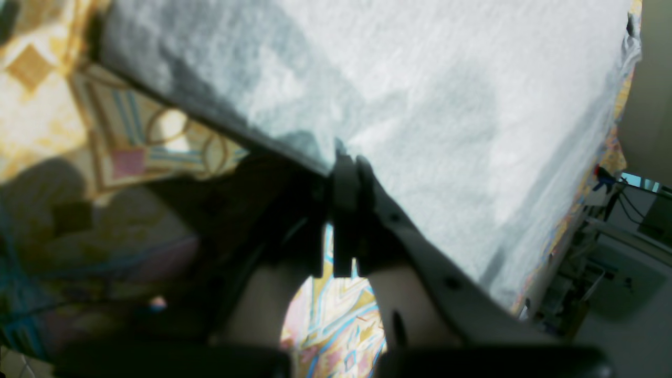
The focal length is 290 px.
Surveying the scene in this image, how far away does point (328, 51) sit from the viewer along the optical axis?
0.330ft

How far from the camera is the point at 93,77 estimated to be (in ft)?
0.229

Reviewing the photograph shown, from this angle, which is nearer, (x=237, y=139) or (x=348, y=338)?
(x=237, y=139)

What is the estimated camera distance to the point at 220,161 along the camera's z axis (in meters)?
0.098

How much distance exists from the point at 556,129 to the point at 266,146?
0.411 m

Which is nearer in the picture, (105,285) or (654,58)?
(105,285)

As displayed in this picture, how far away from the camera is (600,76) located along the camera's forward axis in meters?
0.432

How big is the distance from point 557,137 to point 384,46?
390 mm

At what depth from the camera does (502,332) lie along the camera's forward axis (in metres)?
0.052

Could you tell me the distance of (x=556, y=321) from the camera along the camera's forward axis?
1007 millimetres

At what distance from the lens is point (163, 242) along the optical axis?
94 mm

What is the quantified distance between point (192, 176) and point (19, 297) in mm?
55

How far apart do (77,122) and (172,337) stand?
0.060 metres

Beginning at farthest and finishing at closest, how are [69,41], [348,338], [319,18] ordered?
1. [348,338]
2. [319,18]
3. [69,41]

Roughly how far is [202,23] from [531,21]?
0.232 m

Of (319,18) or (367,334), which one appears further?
(367,334)

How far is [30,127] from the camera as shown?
0.215 ft

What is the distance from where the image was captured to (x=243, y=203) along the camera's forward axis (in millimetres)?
109

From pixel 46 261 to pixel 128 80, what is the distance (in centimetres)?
5.5

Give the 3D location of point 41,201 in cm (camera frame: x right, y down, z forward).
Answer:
(-7.7, 0.2, 7.2)

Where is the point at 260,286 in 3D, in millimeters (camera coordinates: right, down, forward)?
(-21, 24, 72)

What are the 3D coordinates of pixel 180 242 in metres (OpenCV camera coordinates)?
(-0.055, 0.018, 0.098)

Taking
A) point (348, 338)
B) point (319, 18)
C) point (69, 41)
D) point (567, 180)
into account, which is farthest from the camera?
point (567, 180)
